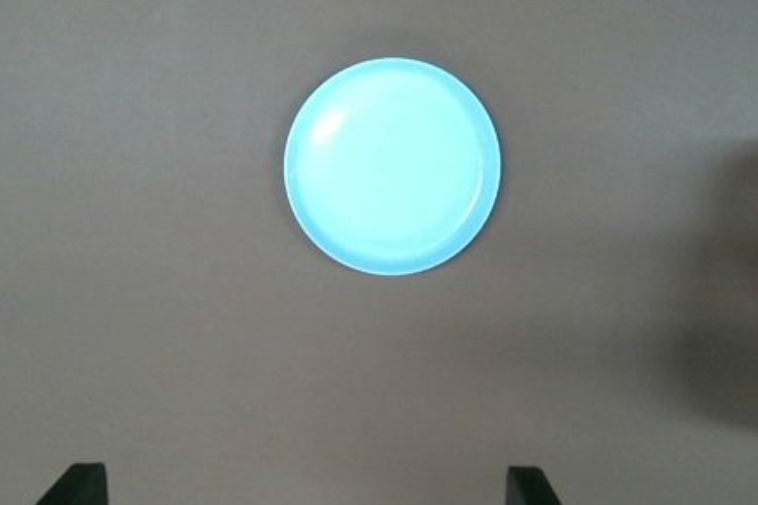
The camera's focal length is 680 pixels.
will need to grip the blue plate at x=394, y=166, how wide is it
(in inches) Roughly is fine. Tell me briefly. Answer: Edge to edge, the blue plate at x=394, y=166 spans 7 inches.
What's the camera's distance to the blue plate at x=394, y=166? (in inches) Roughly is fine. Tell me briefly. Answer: The distance from the camera to the blue plate at x=394, y=166 is 23 inches.
